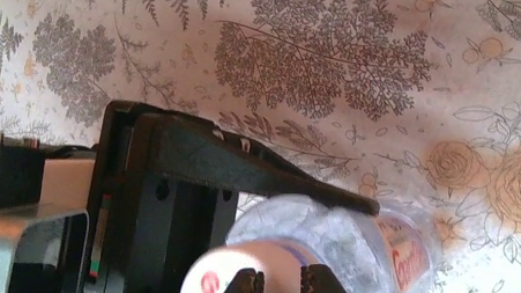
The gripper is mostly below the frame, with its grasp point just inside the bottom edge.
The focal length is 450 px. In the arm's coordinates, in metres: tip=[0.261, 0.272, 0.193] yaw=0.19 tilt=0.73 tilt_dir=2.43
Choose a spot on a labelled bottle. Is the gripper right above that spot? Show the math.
Labelled bottle: at (384, 257)
Spot straight below the gripper: (287, 286)
Gap right in the picture ~ 0.010 m
Gap up in the picture ~ 0.000 m
Picture right, in the arm's axes = (cos(yaw), sin(yaw)) = (cos(0.19), sin(0.19)) = (0.982, 0.189)
Picture up, in the arm's axes = (-sin(yaw), cos(yaw)) = (-0.189, 0.982)
Move = gap right * picture right + gap up * picture up = 0.010 * (0.982, 0.189) + 0.000 * (-0.189, 0.982) = (0.010, 0.002) m
New position = tip + move = (0.261, 0.272) + (0.010, 0.002) = (0.271, 0.274) m
Length of the move = sqrt(0.010**2 + 0.002**2) = 0.010 m
Lined up (within 0.02 m)? 0.010 < 0.02, so yes
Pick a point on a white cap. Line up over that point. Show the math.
White cap: at (278, 259)
Spot straight below the gripper: (287, 286)
Gap right in the picture ~ -0.003 m
Gap up in the picture ~ 0.005 m
Picture right, in the arm's axes = (cos(yaw), sin(yaw)) = (cos(0.19), sin(0.19)) = (0.982, 0.189)
Picture up, in the arm's axes = (-sin(yaw), cos(yaw)) = (-0.189, 0.982)
Move = gap right * picture right + gap up * picture up = -0.003 * (0.982, 0.189) + 0.005 * (-0.189, 0.982) = (-0.004, 0.004) m
New position = tip + move = (0.261, 0.272) + (-0.004, 0.004) = (0.257, 0.276) m
Length of the move = sqrt((-0.004)**2 + 0.004**2) = 0.006 m
Lined up before moving (within 0.02 m)? 0.006 < 0.02, so yes
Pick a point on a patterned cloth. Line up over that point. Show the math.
Patterned cloth: at (417, 23)
Spot straight below the gripper: (287, 286)
Gap right in the picture ~ -0.005 m, ignoring height (the point only appears right of the landing spot because of the viewpoint)
Gap up in the picture ~ 0.111 m
Picture right, in the arm's axes = (cos(yaw), sin(yaw)) = (cos(0.19), sin(0.19)) = (0.982, 0.189)
Picture up, in the arm's axes = (-sin(yaw), cos(yaw)) = (-0.189, 0.982)
Move = gap right * picture right + gap up * picture up = -0.005 * (0.982, 0.189) + 0.111 * (-0.189, 0.982) = (-0.026, 0.108) m
New position = tip + move = (0.261, 0.272) + (-0.026, 0.108) = (0.235, 0.380) m
Length of the move = sqrt((-0.026)**2 + 0.108**2) = 0.111 m
Lined up before moving (within 0.02 m)? 0.111 >= 0.02, so no
